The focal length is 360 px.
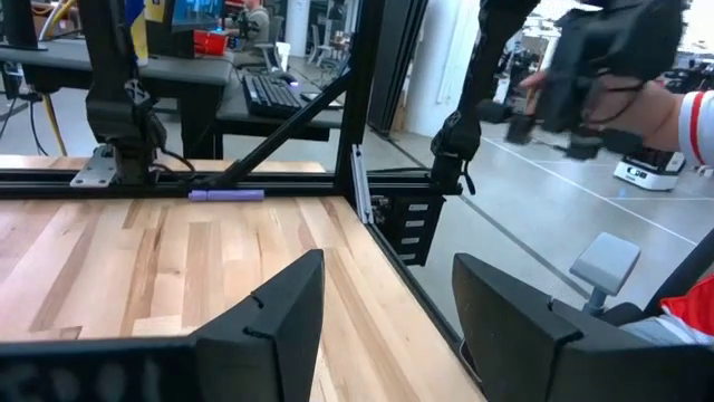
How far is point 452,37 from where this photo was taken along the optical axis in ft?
12.450

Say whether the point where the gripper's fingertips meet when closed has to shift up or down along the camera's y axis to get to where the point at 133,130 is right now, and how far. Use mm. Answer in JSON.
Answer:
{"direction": "up", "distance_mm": 127}

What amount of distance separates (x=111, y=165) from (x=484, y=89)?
678 millimetres

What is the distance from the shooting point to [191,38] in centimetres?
99.4

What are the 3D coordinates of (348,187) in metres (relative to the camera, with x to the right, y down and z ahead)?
(-0.022, -0.033, 0.694)

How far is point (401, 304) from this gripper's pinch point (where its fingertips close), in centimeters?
36.1

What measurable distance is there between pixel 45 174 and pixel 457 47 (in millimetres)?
3956

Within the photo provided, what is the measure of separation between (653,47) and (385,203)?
48.7cm

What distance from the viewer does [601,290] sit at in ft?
1.993

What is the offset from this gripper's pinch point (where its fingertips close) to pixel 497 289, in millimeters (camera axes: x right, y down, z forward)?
(20, 0, -30)

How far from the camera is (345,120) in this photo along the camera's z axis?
0.650 metres

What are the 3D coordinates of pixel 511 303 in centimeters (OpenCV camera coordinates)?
(3.1, 2.0, 7.4)

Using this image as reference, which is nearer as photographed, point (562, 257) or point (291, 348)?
point (291, 348)

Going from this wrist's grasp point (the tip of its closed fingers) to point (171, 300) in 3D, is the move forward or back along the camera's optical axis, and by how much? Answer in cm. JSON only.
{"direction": "forward", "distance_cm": 28.4}

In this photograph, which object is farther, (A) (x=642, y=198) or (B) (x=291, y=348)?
(A) (x=642, y=198)

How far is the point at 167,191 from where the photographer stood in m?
0.590

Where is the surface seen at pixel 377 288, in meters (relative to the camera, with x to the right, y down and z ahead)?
(0.023, 0.111, 0.475)

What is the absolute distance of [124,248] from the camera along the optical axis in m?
0.460

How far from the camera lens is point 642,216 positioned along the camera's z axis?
3.321m

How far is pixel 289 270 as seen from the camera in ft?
0.294

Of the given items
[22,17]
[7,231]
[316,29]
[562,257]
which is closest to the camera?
[7,231]

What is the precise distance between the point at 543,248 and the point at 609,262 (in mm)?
2023

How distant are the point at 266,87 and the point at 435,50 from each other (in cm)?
328.6

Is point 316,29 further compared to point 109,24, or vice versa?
point 316,29

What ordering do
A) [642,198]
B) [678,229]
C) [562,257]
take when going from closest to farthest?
1. [562,257]
2. [678,229]
3. [642,198]

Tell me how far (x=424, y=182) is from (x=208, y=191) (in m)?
0.442

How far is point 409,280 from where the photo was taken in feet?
1.643
